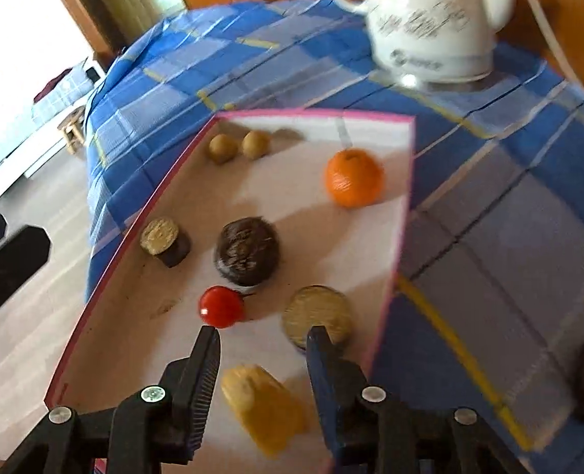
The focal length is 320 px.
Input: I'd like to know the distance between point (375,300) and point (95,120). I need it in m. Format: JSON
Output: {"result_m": 0.603}
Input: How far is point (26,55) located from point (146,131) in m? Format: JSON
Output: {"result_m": 2.520}
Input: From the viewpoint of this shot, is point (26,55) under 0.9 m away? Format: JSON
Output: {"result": false}
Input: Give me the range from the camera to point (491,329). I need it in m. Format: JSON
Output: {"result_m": 0.152}
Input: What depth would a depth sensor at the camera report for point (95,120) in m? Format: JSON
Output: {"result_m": 0.501}
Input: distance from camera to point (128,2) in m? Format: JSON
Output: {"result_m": 2.783}
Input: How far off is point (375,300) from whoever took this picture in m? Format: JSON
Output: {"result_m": 0.177}
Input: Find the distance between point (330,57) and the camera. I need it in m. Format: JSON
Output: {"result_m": 0.362}
